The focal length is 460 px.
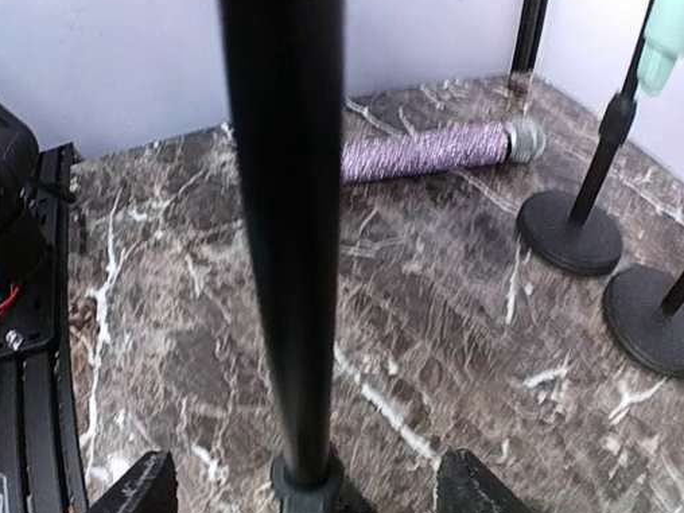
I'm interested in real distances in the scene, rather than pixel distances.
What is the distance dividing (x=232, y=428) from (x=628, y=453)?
27.1cm

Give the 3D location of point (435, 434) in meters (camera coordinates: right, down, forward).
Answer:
(0.061, 0.113, 0.277)

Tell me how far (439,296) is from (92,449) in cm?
27.5

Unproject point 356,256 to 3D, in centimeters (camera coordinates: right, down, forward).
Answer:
(1.2, 0.0, 38.1)

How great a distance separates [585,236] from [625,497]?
230 millimetres

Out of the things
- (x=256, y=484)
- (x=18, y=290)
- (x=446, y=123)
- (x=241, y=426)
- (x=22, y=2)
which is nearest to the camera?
(x=256, y=484)

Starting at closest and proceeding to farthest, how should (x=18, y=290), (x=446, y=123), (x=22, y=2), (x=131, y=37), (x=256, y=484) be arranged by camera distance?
(x=256, y=484), (x=18, y=290), (x=22, y=2), (x=131, y=37), (x=446, y=123)

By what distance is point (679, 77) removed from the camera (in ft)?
1.53

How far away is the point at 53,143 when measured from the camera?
1.599 feet

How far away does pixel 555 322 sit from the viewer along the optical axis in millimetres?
340

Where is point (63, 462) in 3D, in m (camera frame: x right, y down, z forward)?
(-0.181, 0.139, 0.246)

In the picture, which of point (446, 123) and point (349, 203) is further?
point (446, 123)

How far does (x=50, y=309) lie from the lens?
1.031 ft

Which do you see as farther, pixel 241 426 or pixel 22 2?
pixel 22 2

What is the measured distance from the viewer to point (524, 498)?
9.64 inches

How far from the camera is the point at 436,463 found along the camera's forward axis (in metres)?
0.26

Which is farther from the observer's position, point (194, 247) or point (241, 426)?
point (194, 247)

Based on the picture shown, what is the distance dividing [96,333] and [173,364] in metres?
0.07

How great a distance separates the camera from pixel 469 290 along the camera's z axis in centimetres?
36.0

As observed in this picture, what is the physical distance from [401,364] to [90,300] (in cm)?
24.8

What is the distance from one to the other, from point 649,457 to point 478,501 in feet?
0.93

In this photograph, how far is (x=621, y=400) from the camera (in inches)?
11.41

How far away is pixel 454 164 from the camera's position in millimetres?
455
